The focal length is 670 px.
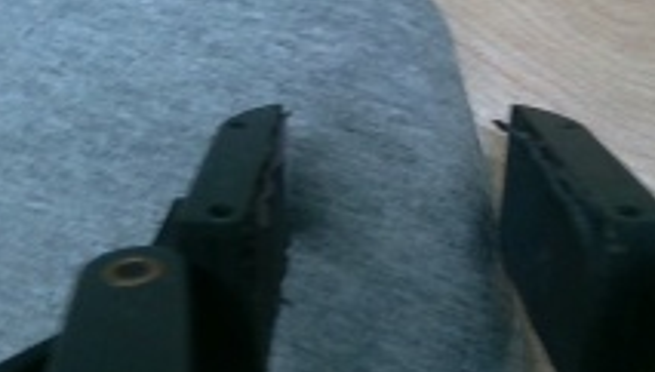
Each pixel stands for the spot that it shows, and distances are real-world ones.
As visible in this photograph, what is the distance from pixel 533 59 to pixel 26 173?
90 mm

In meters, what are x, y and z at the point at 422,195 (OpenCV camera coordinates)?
(0.015, 0.001, 0.107)

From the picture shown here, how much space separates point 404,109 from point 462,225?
0.023 metres

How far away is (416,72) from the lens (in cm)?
11.0

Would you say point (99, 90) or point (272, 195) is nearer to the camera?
point (272, 195)

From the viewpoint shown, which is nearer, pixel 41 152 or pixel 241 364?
pixel 241 364

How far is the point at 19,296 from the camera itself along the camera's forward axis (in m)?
0.115

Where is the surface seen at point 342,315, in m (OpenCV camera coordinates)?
(0.002, 0.020, 0.107)

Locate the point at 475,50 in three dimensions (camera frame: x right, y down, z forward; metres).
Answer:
(0.026, -0.024, 0.116)

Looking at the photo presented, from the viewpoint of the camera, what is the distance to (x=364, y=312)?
0.108 m

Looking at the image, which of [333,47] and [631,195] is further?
[333,47]

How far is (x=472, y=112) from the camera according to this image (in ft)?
0.379

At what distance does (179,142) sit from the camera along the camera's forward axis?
0.112 m

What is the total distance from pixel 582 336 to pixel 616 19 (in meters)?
0.066

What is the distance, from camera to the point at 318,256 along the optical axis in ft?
0.328

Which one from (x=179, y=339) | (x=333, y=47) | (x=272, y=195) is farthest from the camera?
(x=333, y=47)

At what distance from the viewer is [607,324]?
7.1 centimetres

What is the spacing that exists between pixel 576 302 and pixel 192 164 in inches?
2.54

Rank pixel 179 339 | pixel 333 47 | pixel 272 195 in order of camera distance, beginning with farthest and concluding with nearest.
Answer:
1. pixel 333 47
2. pixel 272 195
3. pixel 179 339

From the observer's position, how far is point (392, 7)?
0.112 meters

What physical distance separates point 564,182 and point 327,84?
0.151ft

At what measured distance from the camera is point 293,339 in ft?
0.335

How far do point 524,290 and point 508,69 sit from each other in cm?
4.4
